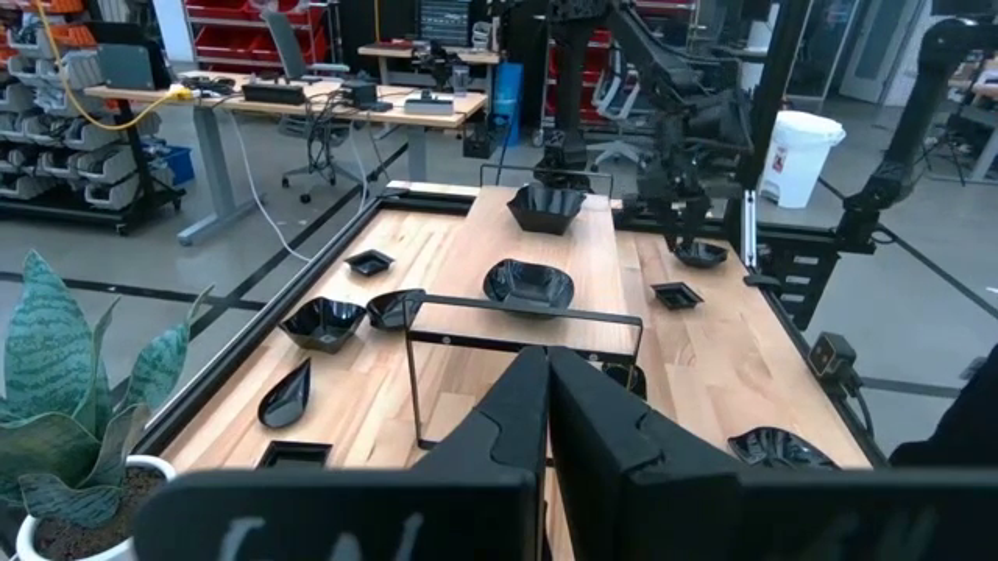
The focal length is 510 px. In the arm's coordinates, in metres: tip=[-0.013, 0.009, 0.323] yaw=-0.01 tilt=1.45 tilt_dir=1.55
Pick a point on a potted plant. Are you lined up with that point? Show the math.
Potted plant: at (81, 485)
Spot straight below the gripper: below the image
Gap right in the image ≈ -0.282 m
Gap up in the image ≈ 0.149 m
Image right, in the arm's axes = (cos(yaw), sin(yaw)) = (cos(-0.01), sin(-0.01)) = (1.000, -0.010)
Image up, in the arm's axes = (-sin(yaw), cos(yaw)) = (0.010, 1.000)
Move = gap right × image right + gap up × image up = -0.282 × (1.000, -0.010) + 0.149 × (0.010, 1.000) = (-0.281, 0.152) m
Target = tip + move = (-0.013, 0.009) + (-0.281, 0.152) = (-0.294, 0.161) m
Length of the move = √((-0.281)² + 0.152²) = 0.319 m
Lined up (within 0.02 m)? 0.319 ≥ 0.02, so no
